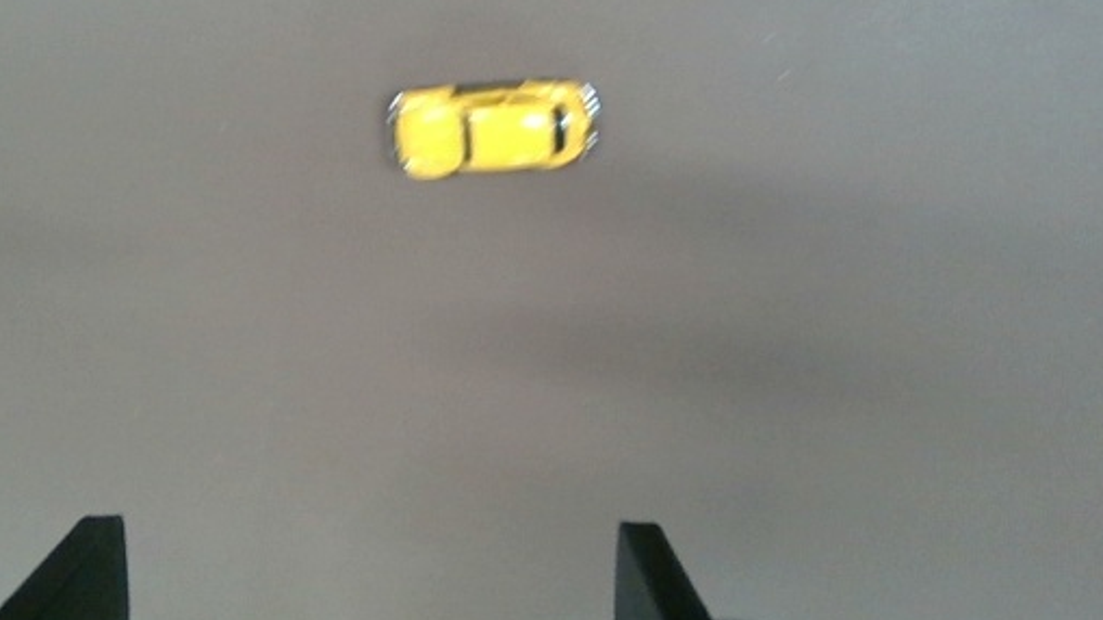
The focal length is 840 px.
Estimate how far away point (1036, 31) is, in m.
0.458
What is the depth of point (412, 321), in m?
0.506
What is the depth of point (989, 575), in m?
0.559
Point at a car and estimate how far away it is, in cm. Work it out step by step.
Pixel: (508, 124)
Edges: (391, 136), (596, 119)
Apparent size = √((596 - 391)² + (136 - 119)²) = 206 px
Physical size ≈ 11.2 cm
Distance = focal length × physical size / apparent size = 840 × 11.2 / 206 = 45.7 cm
